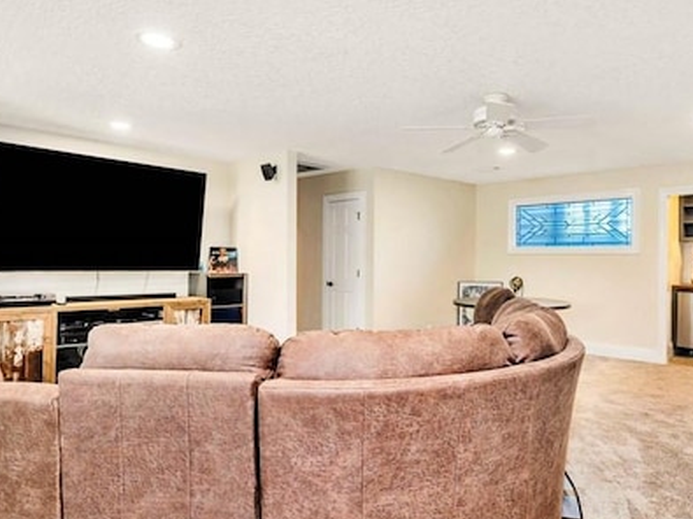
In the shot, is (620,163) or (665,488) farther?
(620,163)

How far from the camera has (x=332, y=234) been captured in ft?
22.5

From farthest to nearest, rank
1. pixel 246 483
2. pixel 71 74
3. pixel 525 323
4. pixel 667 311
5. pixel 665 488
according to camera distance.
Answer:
pixel 667 311, pixel 71 74, pixel 665 488, pixel 525 323, pixel 246 483

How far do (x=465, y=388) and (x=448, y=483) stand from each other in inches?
9.9

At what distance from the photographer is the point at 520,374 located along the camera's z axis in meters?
1.40

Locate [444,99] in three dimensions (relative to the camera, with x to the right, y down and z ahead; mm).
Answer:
(675, -1079, 3620)

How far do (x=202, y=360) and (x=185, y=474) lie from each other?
0.93 feet

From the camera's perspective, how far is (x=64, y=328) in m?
4.49

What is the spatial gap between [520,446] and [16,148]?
4372 millimetres

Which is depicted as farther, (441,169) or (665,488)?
(441,169)

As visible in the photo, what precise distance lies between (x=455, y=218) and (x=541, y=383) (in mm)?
5993

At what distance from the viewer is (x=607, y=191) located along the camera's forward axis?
6.12 meters

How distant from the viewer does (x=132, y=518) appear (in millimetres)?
1357

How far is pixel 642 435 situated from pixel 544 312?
6.77 ft

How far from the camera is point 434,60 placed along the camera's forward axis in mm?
2961

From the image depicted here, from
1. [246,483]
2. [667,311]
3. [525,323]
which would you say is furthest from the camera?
[667,311]

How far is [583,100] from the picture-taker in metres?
3.58

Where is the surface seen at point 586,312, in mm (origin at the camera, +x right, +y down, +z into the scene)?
(2945, 657, 6278)

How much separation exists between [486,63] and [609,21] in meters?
0.70

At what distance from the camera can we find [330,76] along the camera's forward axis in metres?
3.28

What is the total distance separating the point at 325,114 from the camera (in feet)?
13.6

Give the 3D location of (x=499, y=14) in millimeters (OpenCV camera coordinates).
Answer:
(694, -1096, 2413)

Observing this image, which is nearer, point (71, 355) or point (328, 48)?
point (328, 48)
